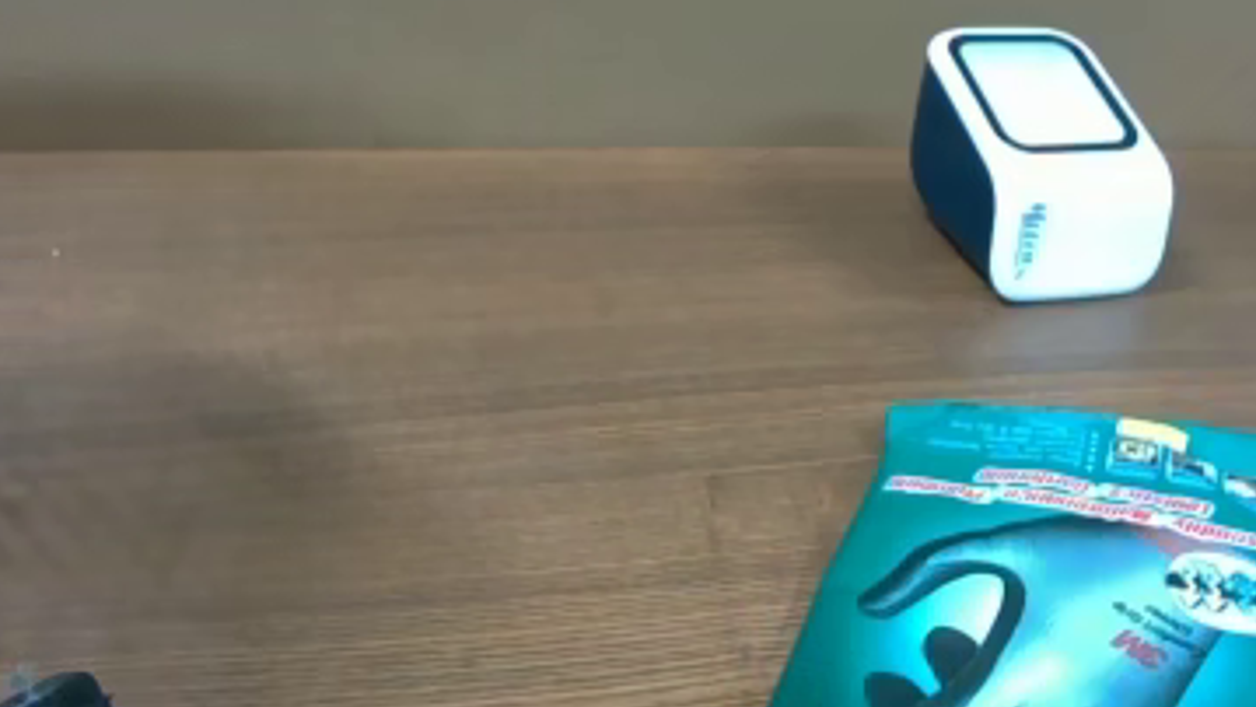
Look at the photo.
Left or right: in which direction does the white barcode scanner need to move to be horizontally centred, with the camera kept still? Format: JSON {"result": "left"}
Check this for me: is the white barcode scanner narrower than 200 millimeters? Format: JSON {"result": true}
